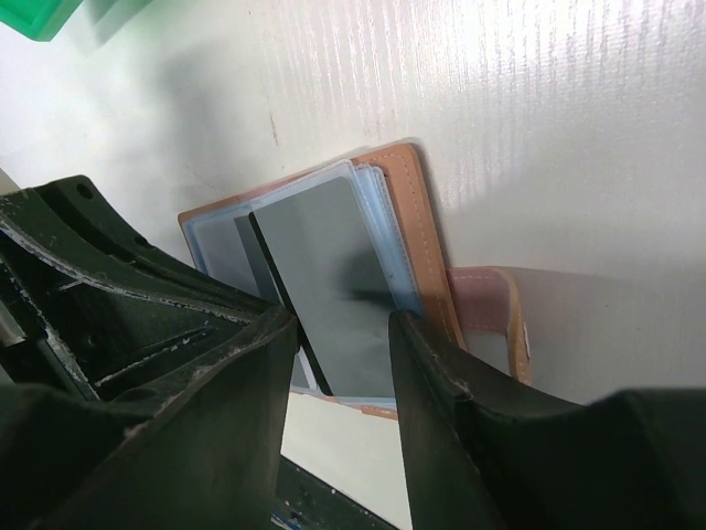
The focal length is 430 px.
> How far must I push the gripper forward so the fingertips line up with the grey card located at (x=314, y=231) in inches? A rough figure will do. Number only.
1
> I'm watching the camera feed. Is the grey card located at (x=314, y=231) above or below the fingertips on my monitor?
Above
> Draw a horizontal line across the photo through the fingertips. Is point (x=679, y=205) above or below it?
Above
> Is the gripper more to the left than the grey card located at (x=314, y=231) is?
No
